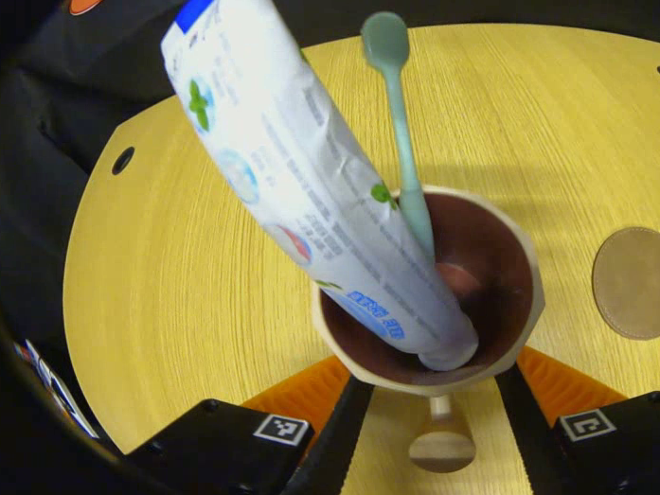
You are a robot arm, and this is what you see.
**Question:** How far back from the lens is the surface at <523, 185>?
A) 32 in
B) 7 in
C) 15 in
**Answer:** B

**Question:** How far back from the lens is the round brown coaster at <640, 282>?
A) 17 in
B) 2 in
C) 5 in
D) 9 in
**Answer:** C

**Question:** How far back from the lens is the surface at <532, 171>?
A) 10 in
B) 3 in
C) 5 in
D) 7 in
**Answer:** D

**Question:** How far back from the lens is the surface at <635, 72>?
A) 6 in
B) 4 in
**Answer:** A

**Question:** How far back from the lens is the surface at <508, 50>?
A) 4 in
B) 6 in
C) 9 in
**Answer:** C

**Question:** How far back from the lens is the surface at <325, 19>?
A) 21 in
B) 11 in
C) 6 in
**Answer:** B

